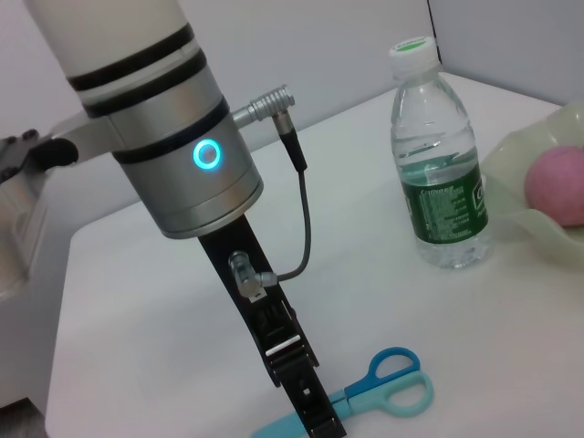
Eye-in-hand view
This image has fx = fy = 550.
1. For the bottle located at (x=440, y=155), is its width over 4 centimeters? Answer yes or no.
Yes
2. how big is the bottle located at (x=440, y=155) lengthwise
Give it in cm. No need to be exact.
18 centimeters
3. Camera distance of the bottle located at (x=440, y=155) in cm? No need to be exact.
40 centimeters
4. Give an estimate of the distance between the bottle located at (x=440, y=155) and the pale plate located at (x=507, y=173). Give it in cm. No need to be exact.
10 centimeters
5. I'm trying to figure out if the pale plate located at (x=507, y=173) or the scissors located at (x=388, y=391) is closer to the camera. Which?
The scissors
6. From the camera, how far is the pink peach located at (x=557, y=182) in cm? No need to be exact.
42 centimeters
